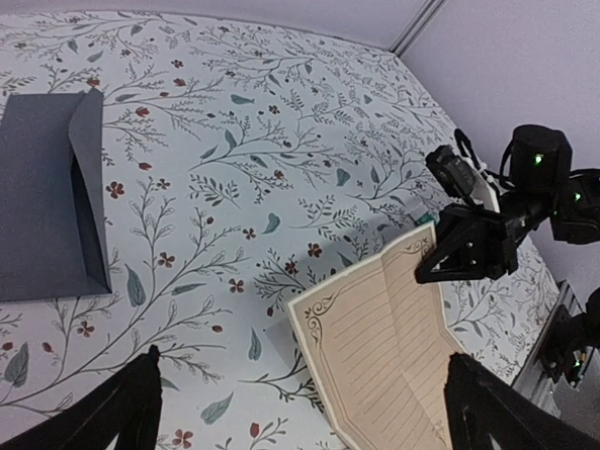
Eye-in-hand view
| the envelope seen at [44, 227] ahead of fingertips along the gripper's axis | 5 inches |
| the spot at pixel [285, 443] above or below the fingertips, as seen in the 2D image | below |
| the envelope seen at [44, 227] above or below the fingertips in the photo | above |
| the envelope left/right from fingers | left: 8 inches |
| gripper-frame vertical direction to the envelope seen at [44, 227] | down |
